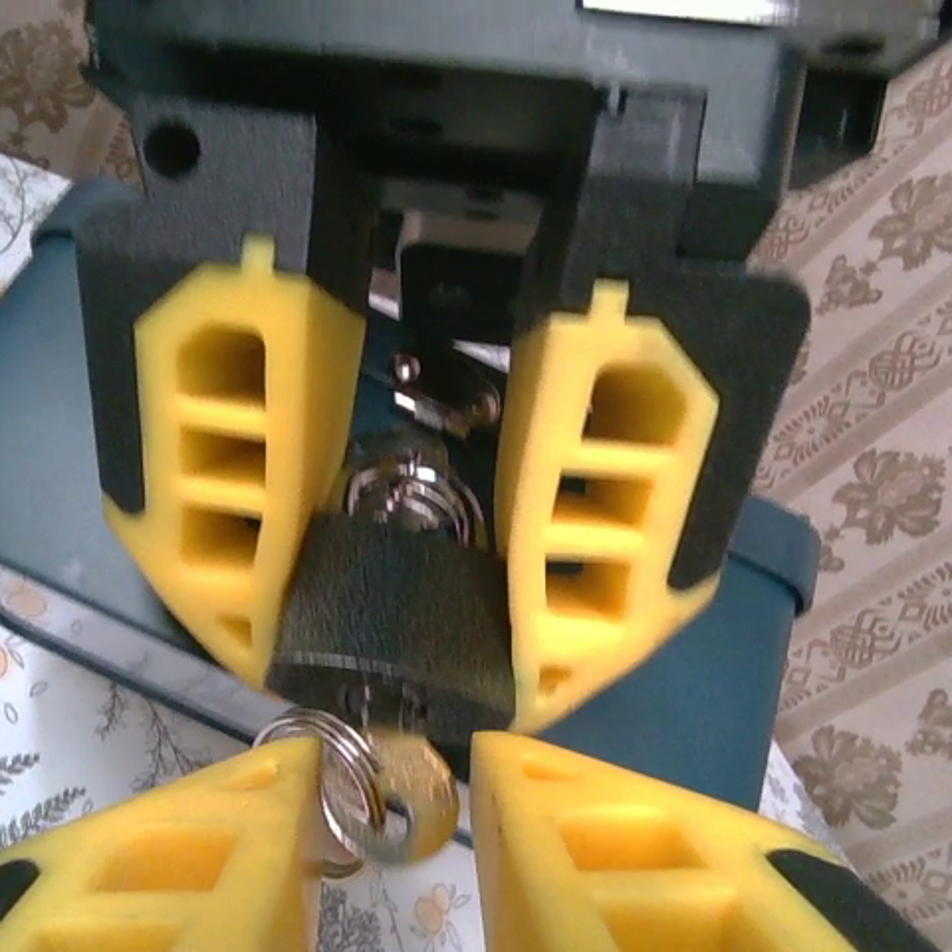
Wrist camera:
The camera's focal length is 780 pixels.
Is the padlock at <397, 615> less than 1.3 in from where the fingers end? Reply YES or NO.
YES

